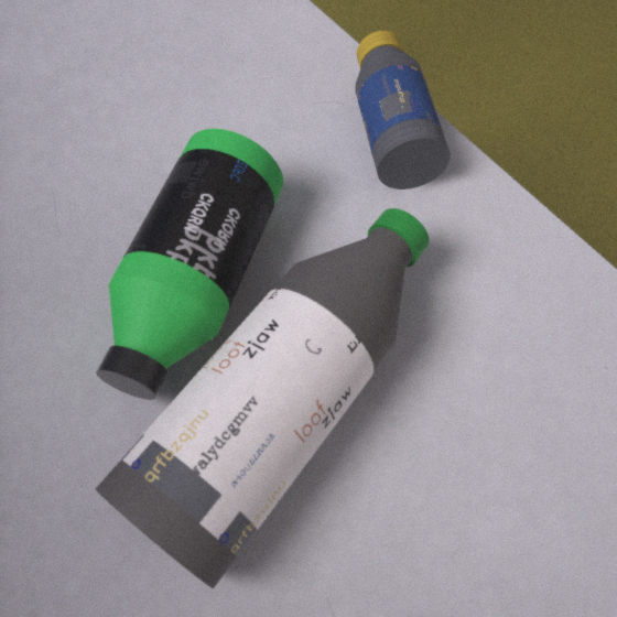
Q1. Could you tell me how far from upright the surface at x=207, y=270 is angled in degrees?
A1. 47 deg

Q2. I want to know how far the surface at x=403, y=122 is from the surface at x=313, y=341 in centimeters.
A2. 16cm

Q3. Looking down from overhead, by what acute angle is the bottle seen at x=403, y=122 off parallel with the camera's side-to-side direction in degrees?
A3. 81 deg

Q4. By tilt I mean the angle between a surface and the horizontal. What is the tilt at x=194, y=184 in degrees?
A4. 6 deg

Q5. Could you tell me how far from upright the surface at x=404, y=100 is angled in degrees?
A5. 87 deg

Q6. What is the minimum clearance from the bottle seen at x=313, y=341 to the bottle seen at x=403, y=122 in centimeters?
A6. 4cm

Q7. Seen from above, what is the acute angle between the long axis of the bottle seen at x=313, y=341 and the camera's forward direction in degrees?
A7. 37 deg

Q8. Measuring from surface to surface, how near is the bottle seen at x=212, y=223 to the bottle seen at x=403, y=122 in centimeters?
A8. 6cm

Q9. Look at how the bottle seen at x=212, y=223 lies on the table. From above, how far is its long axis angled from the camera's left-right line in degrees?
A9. 72 deg

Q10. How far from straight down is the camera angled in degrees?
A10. 28 deg

